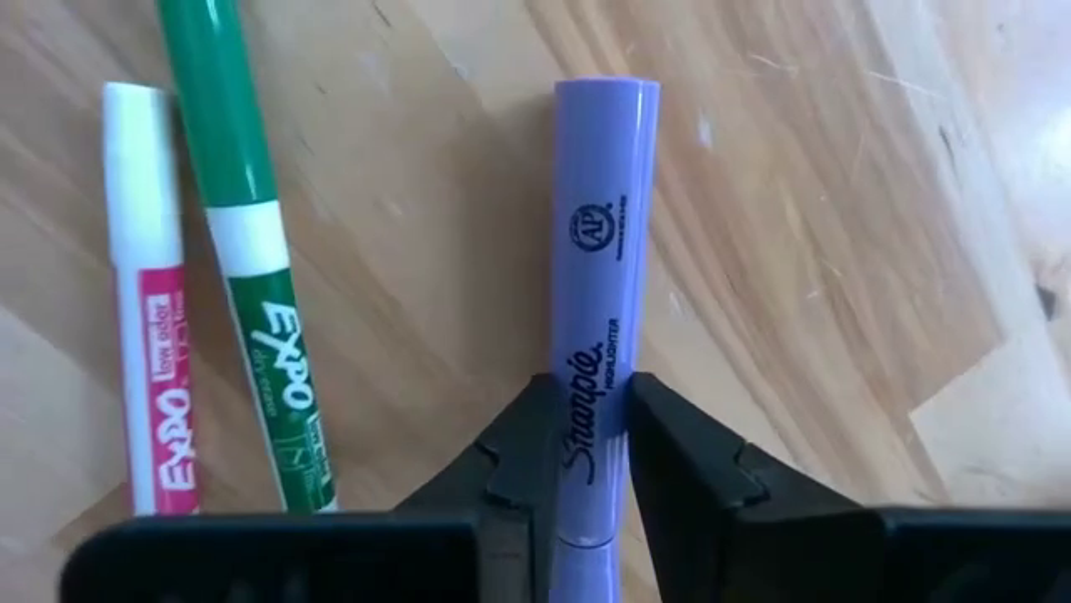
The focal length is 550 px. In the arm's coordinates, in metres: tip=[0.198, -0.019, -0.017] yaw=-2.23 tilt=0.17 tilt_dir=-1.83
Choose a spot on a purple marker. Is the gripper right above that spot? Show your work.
Purple marker: at (599, 252)
Spot straight below the gripper: (595, 396)
Gap right in the picture ≈ -0.003 m
Gap up in the picture ≈ 0.032 m
Picture right, in the arm's axes = (cos(yaw), sin(yaw)) = (cos(-2.23), sin(-2.23)) = (-0.612, -0.790)
Picture up, in the arm's axes = (-sin(yaw), cos(yaw)) = (0.790, -0.612)
Move = gap right × picture right + gap up × picture up = -0.003 × (-0.612, -0.790) + 0.032 × (0.790, -0.612) = (0.027, -0.017) m
Goal = tip + move = (0.198, -0.019) + (0.027, -0.017) = (0.225, -0.036) m
Length of the move = √(0.027² + (-0.017)²) = 0.032 m
Lined up (within 0.02 m)? 0.032 ≥ 0.02, so no
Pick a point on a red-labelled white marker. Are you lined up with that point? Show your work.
Red-labelled white marker: at (146, 310)
Spot straight below the gripper: (595, 396)
Gap right in the picture ≈ -0.074 m
Gap up in the picture ≈ 0.024 m
Picture right, in the arm's axes = (cos(yaw), sin(yaw)) = (cos(-2.23), sin(-2.23)) = (-0.612, -0.790)
Picture up, in the arm's axes = (-sin(yaw), cos(yaw)) = (0.790, -0.612)
Move = gap right × picture right + gap up × picture up = -0.074 × (-0.612, -0.790) + 0.024 × (0.790, -0.612) = (0.064, 0.044) m
Goal = tip + move = (0.198, -0.019) + (0.064, 0.044) = (0.262, 0.025) m
Length of the move = √(0.064² + 0.044²) = 0.078 m
Lined up (within 0.02 m)? 0.078 ≥ 0.02, so no
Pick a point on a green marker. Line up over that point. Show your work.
Green marker: at (248, 235)
Spot straight below the gripper: (595, 396)
Gap right in the picture ≈ -0.058 m
Gap up in the picture ≈ 0.035 m
Picture right, in the arm's axes = (cos(yaw), sin(yaw)) = (cos(-2.23), sin(-2.23)) = (-0.612, -0.790)
Picture up, in the arm's axes = (-sin(yaw), cos(yaw)) = (0.790, -0.612)
Move = gap right × picture right + gap up × picture up = -0.058 × (-0.612, -0.790) + 0.035 × (0.790, -0.612) = (0.063, 0.024) m
Goal = tip + move = (0.198, -0.019) + (0.063, 0.024) = (0.261, 0.005) m
Length of the move = √(0.063² + 0.024²) = 0.067 m
Lined up before the move (within 0.02 m)? 0.067 ≥ 0.02, so no
